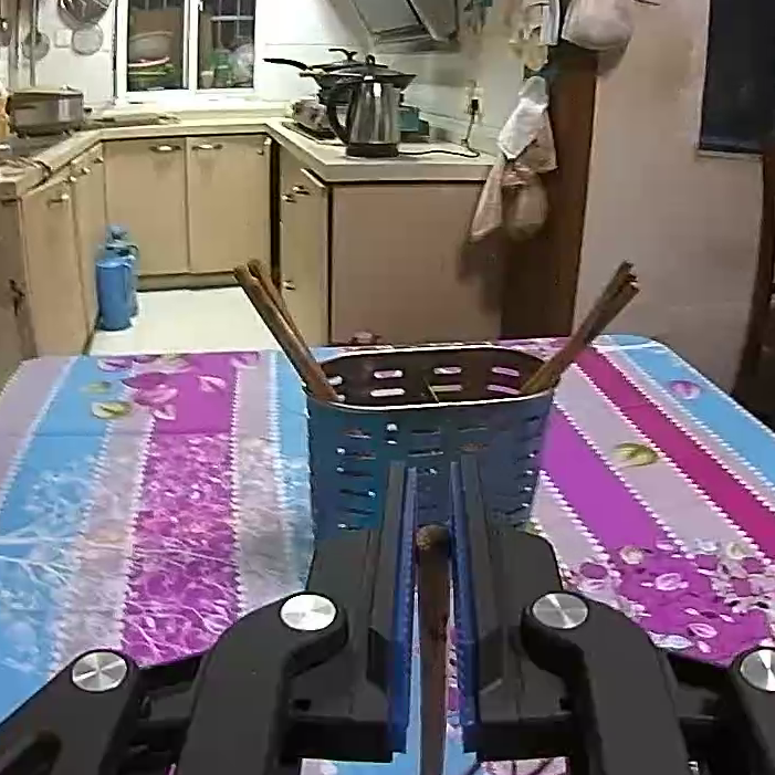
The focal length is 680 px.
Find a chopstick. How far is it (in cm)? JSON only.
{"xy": [624, 282], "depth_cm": 37.6}
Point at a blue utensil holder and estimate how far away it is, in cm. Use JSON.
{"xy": [420, 407], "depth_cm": 37.2}
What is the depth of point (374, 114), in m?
1.85
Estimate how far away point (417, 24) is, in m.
2.34
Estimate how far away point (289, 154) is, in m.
2.43
